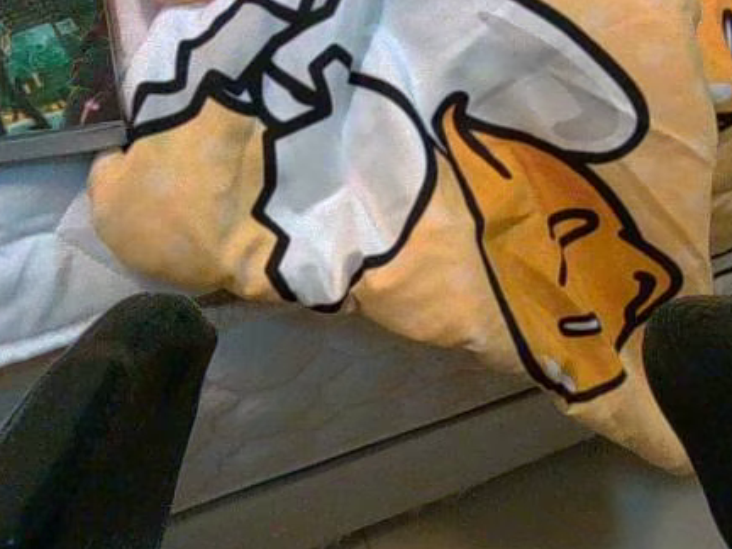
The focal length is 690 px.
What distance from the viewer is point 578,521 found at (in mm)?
832

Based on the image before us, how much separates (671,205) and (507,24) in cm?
11.6

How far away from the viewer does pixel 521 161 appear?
33.0 centimetres

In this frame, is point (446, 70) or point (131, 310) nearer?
point (131, 310)

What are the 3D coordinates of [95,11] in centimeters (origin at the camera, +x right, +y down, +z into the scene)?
(-11.7, -11.4, 30.0)

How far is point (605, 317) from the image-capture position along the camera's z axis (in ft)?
1.143

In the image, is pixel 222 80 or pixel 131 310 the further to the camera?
pixel 222 80

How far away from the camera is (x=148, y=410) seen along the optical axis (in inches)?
3.12

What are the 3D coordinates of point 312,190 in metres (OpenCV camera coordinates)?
(-0.024, -0.037, 0.305)

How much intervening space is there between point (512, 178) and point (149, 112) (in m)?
0.163

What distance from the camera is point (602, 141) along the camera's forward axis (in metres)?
0.320

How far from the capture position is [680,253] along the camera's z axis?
33.7 centimetres

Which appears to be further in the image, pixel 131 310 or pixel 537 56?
pixel 537 56

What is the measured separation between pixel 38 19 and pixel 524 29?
0.693 feet

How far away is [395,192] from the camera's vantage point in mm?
301

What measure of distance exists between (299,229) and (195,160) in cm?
5.2

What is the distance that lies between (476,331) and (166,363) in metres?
0.223

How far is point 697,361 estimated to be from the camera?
0.289ft

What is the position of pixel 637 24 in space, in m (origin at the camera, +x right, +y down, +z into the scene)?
(0.121, -0.111, 0.304)

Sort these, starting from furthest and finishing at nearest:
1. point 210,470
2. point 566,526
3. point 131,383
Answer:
point 566,526 → point 210,470 → point 131,383

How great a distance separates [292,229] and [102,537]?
0.784 ft

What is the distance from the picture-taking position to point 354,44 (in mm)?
304

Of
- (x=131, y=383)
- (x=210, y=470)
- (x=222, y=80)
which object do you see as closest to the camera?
(x=131, y=383)
